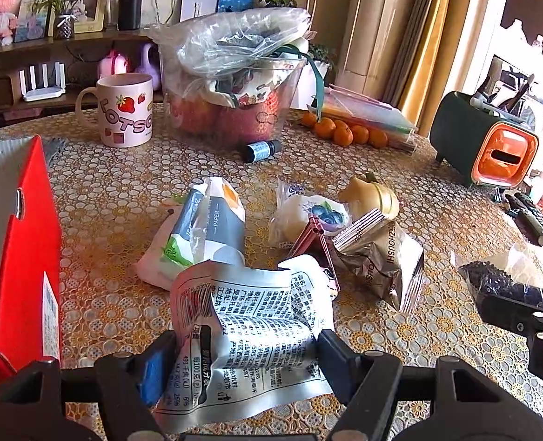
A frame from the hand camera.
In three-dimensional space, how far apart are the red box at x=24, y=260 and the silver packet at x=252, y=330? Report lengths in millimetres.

In the real scene, the red box at x=24, y=260 and the silver packet at x=252, y=330 are separated by 137 millimetres, point to point.

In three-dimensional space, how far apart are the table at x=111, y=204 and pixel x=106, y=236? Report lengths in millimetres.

In the real scene, the table at x=111, y=204 and pixel x=106, y=236 are separated by 54 millimetres, point to point.

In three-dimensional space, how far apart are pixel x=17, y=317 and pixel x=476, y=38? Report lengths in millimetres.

In the real scene, pixel x=17, y=317 and pixel x=476, y=38 are separated by 1910 millimetres, point to point.

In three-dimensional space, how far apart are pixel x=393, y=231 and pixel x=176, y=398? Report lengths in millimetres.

In the real scene, pixel x=393, y=231 and pixel x=176, y=398 are separated by 246 millimetres, point to point.

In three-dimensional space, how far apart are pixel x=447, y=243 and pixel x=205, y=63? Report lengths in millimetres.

In the real scene, pixel x=447, y=243 and pixel x=205, y=63 are separated by 385 millimetres, point to point.

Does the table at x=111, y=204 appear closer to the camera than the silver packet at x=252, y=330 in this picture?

no

